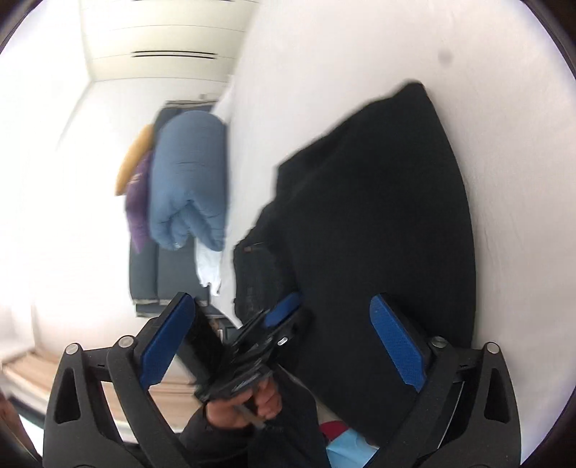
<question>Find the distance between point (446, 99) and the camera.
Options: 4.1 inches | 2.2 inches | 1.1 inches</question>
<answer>4.1 inches</answer>
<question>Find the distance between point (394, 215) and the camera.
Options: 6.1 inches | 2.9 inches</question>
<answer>6.1 inches</answer>
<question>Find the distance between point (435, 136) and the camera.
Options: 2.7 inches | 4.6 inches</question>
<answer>4.6 inches</answer>
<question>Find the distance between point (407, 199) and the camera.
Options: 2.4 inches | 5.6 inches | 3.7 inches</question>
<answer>5.6 inches</answer>
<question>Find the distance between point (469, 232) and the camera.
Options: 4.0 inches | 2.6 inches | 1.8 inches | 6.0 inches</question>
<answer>4.0 inches</answer>
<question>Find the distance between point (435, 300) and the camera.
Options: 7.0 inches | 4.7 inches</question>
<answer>4.7 inches</answer>
